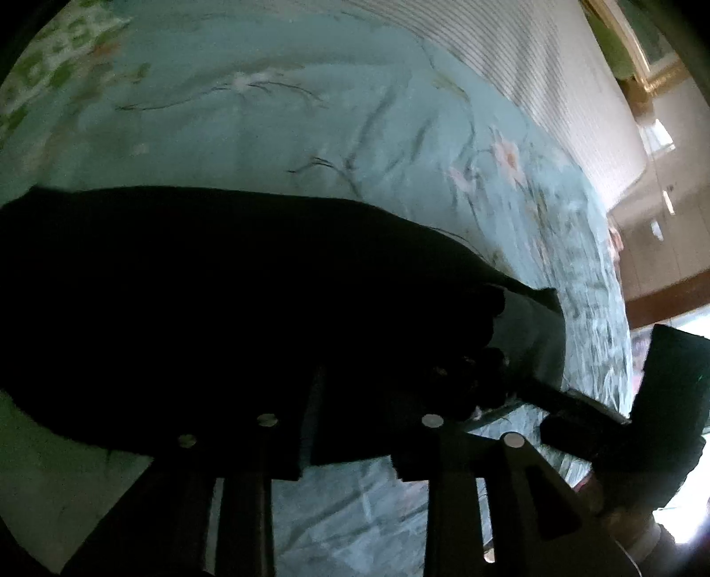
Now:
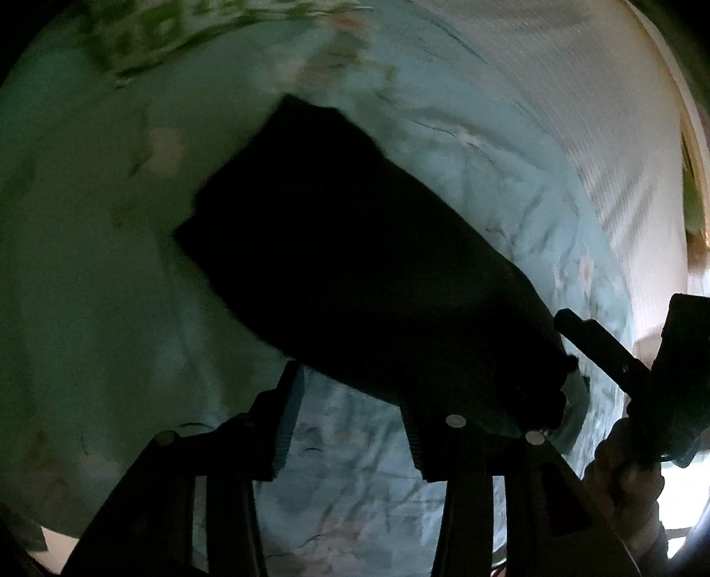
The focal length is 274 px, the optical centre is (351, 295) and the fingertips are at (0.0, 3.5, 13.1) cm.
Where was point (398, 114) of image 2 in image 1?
[139, 115]
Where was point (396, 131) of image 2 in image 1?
[131, 136]
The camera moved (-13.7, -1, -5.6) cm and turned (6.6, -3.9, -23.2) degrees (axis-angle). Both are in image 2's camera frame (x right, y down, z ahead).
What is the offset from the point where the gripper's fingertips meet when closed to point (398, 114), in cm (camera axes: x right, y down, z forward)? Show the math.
Same point in image 1: (139, 115)
Lens distortion: too large to triangulate
Depth by eye ≈ 21.5 cm
Right of the camera ≈ 4.4 cm
Down from the camera ≈ -17.1 cm
From the fingertips = (right, down, depth) − fingertips = (4.4, -17.1, 21.5) − (0.0, 3.5, 13.1) = (4.4, -20.6, 8.4) cm
If I closed now, would that point be between the fingertips? no
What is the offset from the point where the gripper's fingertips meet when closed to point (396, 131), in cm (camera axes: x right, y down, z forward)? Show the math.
Same point in image 1: (131, 136)
Lens distortion: too large to triangulate
Depth by eye ≈ 21.0 cm
Right of the camera ≈ 4.0 cm
Down from the camera ≈ -14.6 cm
From the fingertips = (right, down, depth) − fingertips = (4.0, -14.6, 21.0) − (0.0, 3.5, 13.1) = (4.0, -18.1, 7.9) cm
If I closed now, would that point be between the fingertips? no
